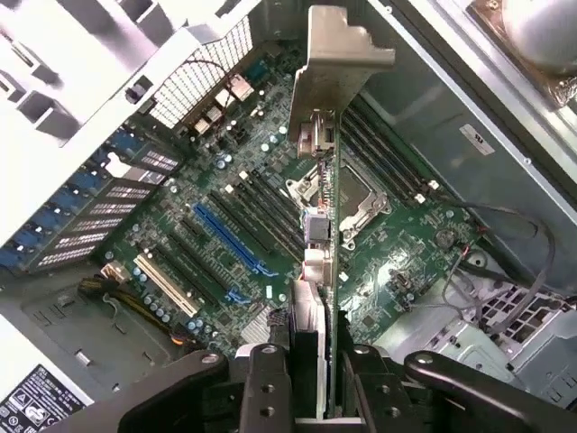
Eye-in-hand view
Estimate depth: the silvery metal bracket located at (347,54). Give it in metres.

The silvery metal bracket located at (347,54) lies at roughly 0.096 metres from the camera.

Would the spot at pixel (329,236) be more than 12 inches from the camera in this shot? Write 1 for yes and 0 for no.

0

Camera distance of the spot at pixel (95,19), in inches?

In this image, the depth of the spot at pixel (95,19) is roughly 14.7 inches.

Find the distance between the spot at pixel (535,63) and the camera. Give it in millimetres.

Relative to the camera, the spot at pixel (535,63) sits at a depth of 400 millimetres.

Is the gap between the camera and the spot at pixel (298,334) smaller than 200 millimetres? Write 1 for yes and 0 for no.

1

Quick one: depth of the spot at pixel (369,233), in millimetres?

In this image, the depth of the spot at pixel (369,233) is roughly 386 millimetres.

